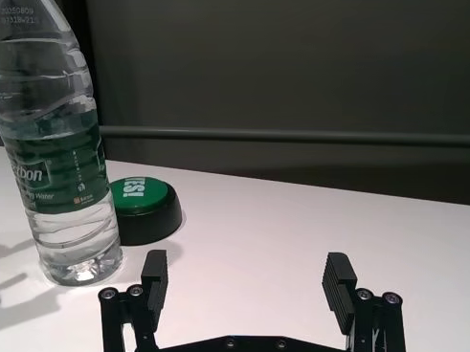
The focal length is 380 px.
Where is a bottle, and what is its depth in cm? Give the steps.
Location: (34, 67)
Opposite edges: (3, 141), (97, 118)
Apparent span = sqrt((97 - 3)^2 + (141 - 118)^2) = 97 px
Physical span: about 6.0 cm
Distance from the camera = focal length * physical span / apparent span = 380 * 6.0 / 97 = 23.5 cm
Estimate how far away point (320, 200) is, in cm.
41.3
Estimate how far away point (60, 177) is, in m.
0.25
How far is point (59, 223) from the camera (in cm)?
26.3
